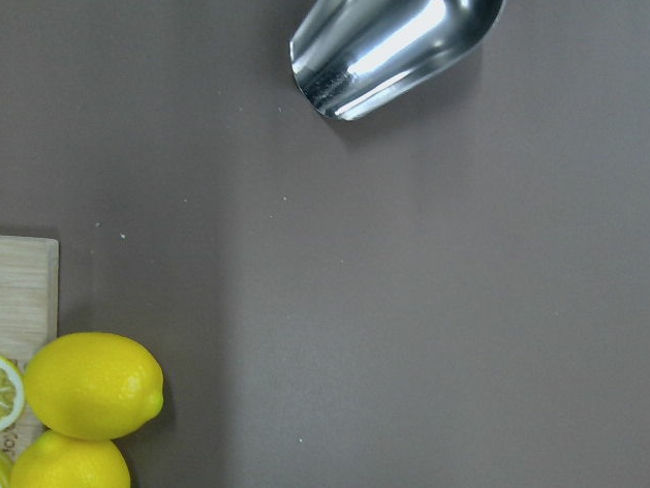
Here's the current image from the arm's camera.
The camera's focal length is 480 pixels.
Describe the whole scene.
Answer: A plain grey-brown surface fills most of the view, with a few pale specks scattered on it. A shiny scoop-like object is partly cut off by the top edge. Some lemons, including a cut one, sit by a board in a lower corner.
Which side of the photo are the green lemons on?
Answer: The left, but they're yellow
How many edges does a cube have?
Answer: A cube has twelve edges.
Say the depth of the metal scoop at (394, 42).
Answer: 31.3 centimeters
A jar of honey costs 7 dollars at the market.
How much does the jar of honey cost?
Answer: The jar of honey costs 7 dollars.
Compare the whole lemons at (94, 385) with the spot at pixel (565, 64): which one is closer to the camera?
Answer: the whole lemons at (94, 385)
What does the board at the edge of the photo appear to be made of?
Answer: Wood
